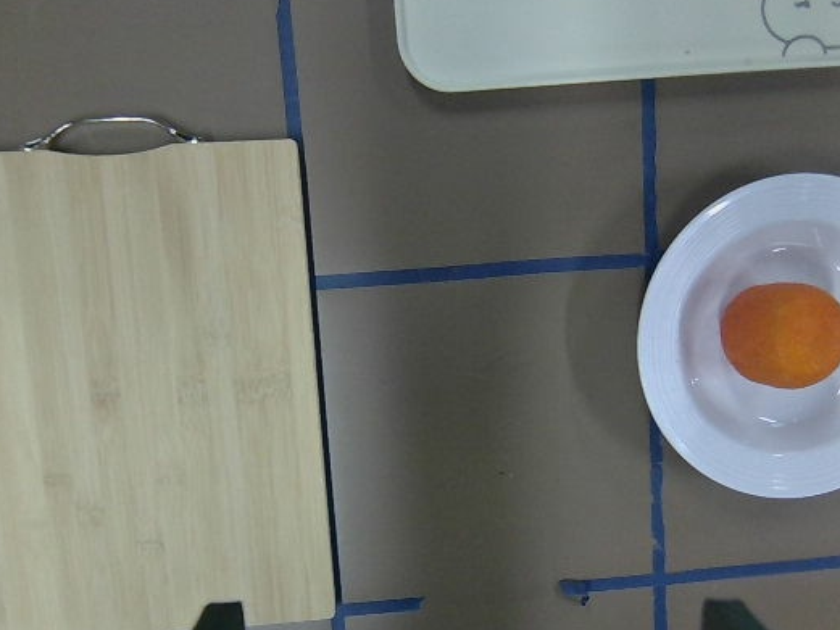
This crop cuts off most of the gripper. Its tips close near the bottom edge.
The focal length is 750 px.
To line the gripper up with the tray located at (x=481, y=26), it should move 0.032 meters to the right and 0.234 meters up.
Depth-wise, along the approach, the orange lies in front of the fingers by 0.317 meters.
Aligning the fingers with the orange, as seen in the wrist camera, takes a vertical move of 0.037 meters up.
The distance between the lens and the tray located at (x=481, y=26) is 0.494 meters.
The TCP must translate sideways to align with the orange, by 0.220 meters to the right.
